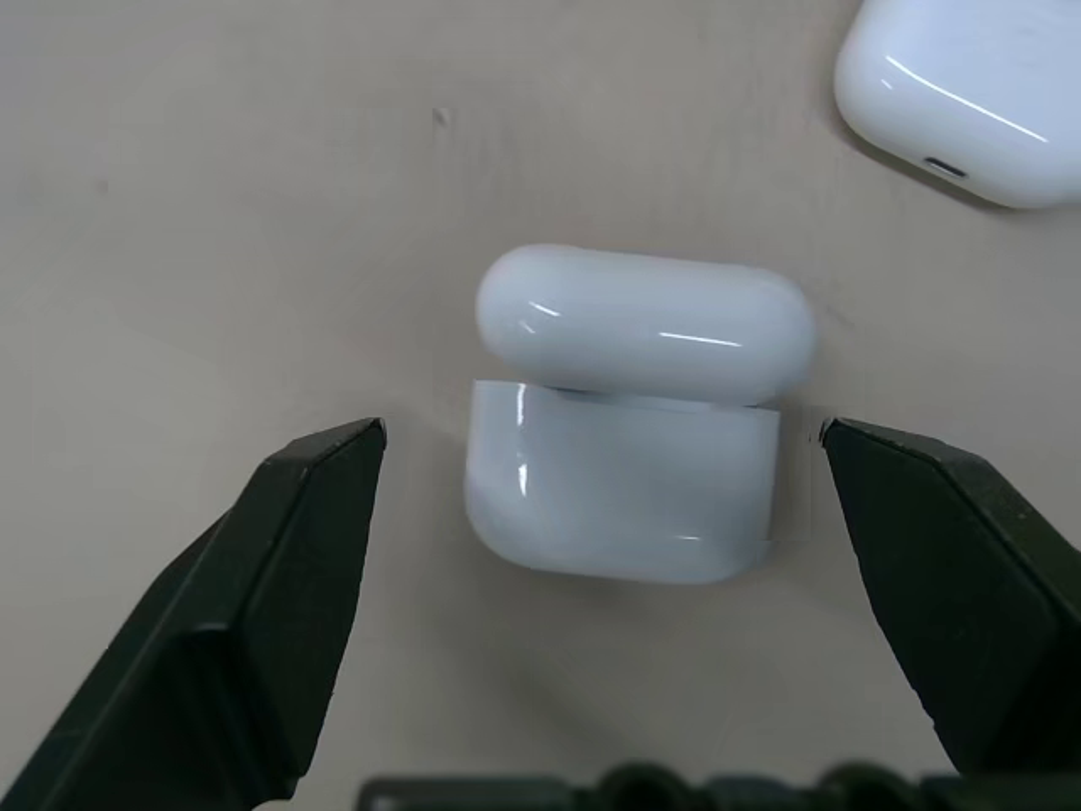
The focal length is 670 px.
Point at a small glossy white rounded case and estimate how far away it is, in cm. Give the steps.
Pixel: (625, 463)
Edges: (616, 576), (653, 257)
Span in the image = √((653 - 616)² + (576 - 257)²) = 321 px
Real span ≈ 4.6 cm
Distance from the camera = focal length · real span / span in the image = 670 · 4.6 / 321 = 9.6 cm
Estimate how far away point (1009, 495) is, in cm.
7.1
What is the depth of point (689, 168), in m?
0.118
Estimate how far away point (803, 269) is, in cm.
11.6
